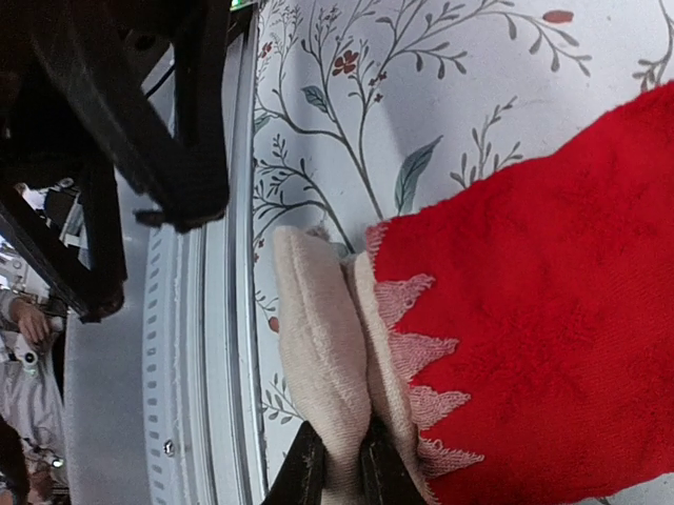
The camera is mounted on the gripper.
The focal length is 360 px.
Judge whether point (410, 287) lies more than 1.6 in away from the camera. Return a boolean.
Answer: true
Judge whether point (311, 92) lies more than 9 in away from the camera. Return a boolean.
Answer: false
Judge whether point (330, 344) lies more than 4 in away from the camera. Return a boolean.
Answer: false
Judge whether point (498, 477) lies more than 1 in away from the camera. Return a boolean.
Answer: true
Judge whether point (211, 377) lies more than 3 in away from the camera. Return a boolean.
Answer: true
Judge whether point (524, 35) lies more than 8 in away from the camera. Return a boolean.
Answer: false
